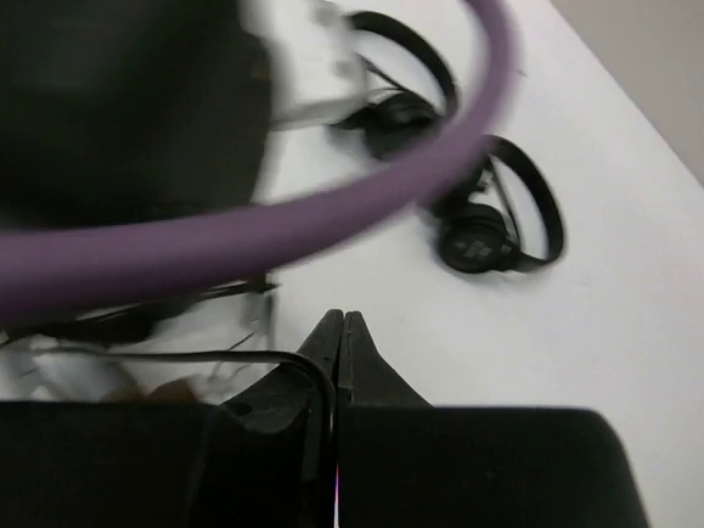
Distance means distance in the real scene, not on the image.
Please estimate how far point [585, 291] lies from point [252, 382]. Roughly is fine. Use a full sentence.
Point [252, 382] lies at a distance from point [585, 291] of about 38 cm.
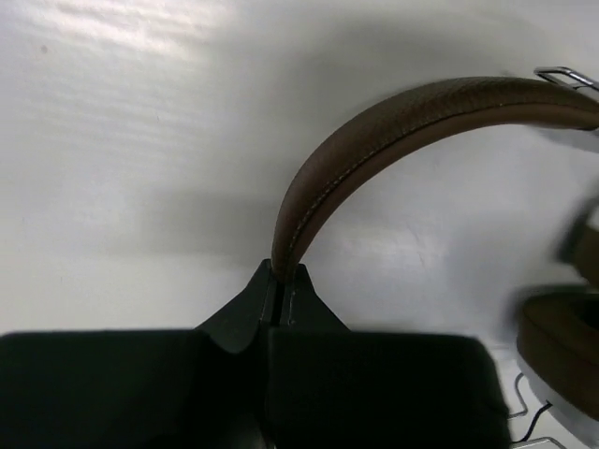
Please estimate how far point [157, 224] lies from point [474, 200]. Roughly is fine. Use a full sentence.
Point [474, 200] lies at a distance from point [157, 224] of about 13 cm.
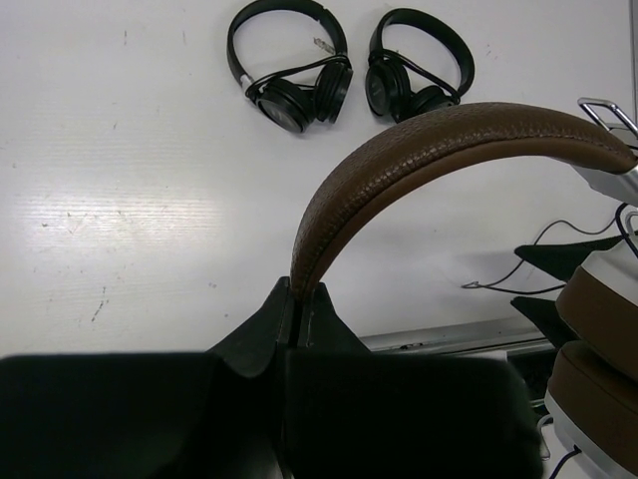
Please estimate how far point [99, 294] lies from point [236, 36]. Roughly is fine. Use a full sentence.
Point [236, 36] lies at a distance from point [99, 294] of about 35 cm.
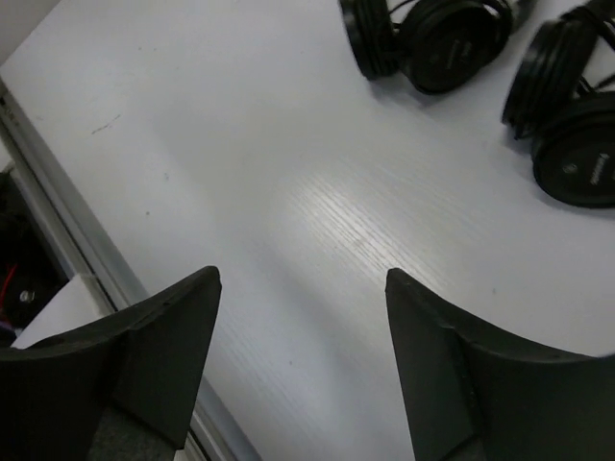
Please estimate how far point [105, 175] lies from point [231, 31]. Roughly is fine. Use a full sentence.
Point [231, 31] lies at a distance from point [105, 175] of about 21 cm.
